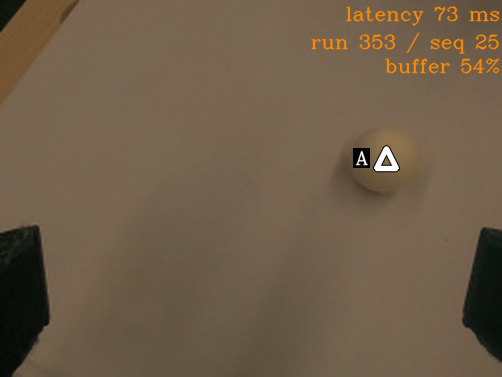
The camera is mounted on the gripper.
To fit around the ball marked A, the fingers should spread 39 mm.
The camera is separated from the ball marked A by 246 mm.
